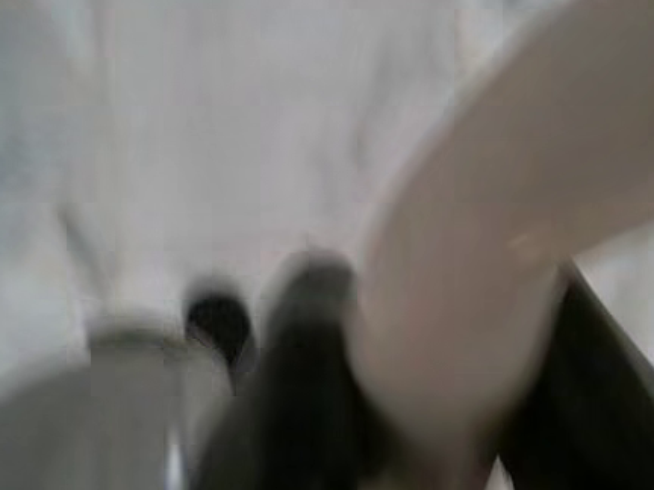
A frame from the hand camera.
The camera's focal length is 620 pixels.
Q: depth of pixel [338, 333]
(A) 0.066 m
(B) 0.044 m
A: A
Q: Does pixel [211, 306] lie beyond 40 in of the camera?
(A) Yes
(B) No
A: B
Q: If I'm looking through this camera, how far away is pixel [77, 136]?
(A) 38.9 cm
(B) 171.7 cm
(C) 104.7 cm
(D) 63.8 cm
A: D
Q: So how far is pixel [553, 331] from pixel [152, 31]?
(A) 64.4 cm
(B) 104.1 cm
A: A
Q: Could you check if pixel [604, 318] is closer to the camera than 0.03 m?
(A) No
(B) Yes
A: A
